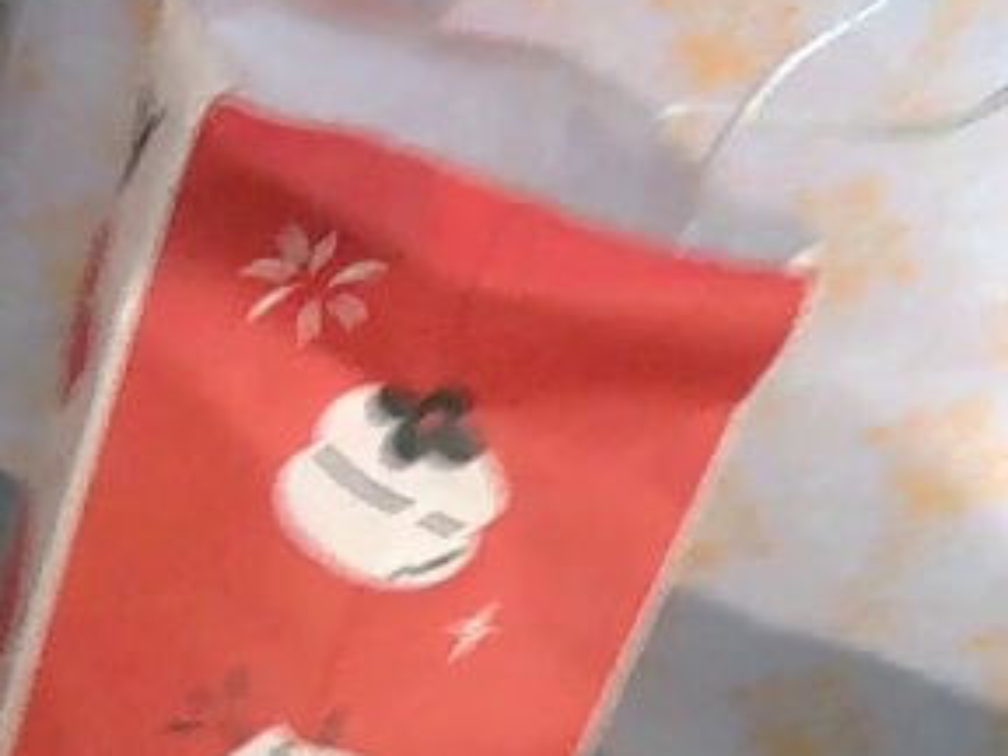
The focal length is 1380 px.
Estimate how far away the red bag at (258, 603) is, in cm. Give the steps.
True span ~ 11.7 cm
Endpoints: (24, 539), (611, 701)
Span in pixels = sqrt((611 - 24)**2 + (701 - 539)**2) = 609 px
Depth = focal length * true span / span in pixels = 1380 * 11.7 / 609 = 26.5 cm
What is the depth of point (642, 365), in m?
0.239
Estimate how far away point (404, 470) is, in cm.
24.8
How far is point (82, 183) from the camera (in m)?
0.597
